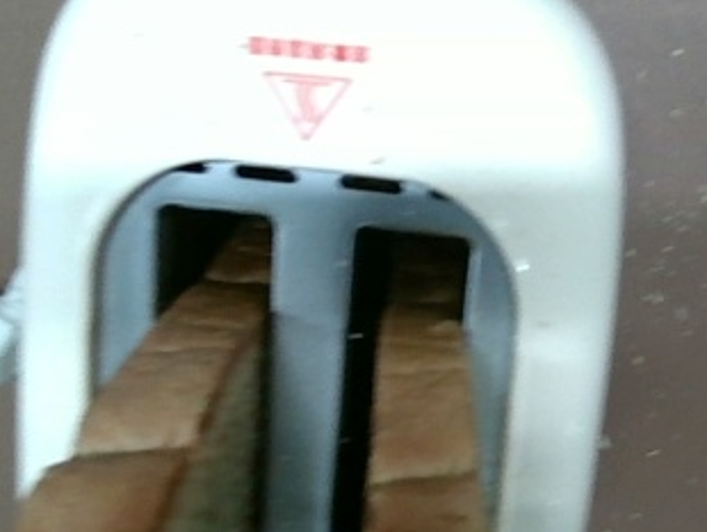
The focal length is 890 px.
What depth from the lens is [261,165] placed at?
18.9 cm

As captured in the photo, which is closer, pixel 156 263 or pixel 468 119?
pixel 468 119

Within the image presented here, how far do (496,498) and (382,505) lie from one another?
2.54 inches

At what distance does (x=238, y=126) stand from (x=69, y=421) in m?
0.076

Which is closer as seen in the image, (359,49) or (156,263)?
(359,49)

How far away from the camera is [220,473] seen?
6.67 inches

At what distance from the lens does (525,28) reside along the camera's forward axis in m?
0.173

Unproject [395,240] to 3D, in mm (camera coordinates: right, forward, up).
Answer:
(10, 200, 6)

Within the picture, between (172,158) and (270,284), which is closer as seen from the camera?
(172,158)

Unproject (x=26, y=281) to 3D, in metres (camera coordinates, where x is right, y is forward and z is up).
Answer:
(-0.069, 0.203, -0.003)

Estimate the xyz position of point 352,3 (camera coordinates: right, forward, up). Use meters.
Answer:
(0.000, 0.175, 0.051)

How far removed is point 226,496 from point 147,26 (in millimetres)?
93

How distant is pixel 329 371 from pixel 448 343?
3.1cm

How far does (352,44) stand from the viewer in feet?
0.576

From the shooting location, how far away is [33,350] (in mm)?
206

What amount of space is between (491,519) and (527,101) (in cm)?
9.0

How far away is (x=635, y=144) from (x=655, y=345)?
8.0 centimetres

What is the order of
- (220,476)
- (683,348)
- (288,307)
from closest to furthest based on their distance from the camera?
(220,476) < (288,307) < (683,348)

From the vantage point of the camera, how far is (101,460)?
146 mm

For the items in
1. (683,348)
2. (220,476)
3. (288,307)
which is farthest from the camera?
(683,348)

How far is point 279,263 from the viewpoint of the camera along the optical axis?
193 mm

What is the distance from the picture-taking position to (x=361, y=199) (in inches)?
7.33

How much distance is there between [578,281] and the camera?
180mm
